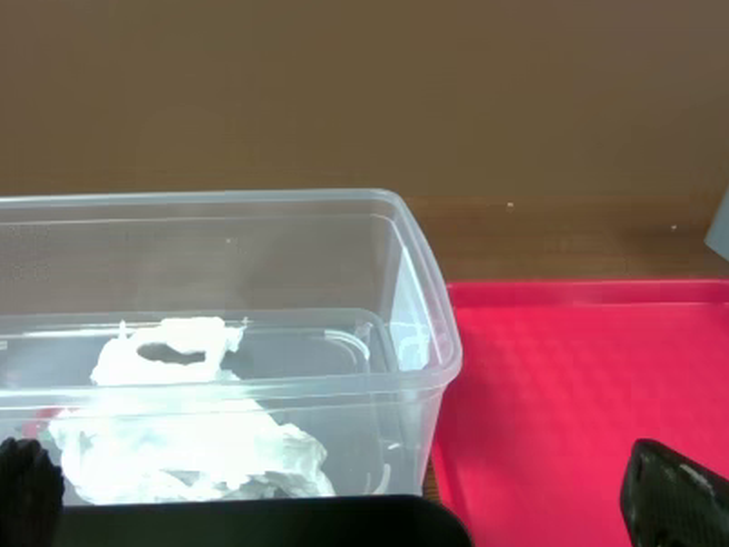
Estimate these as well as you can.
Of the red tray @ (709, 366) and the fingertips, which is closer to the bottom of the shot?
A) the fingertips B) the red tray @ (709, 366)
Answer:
A
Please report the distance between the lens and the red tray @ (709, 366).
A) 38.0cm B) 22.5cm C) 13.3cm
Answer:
A
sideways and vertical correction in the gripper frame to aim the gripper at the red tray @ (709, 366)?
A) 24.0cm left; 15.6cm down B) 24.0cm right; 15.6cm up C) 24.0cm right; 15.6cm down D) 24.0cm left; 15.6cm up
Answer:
C
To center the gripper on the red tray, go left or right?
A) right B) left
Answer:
A
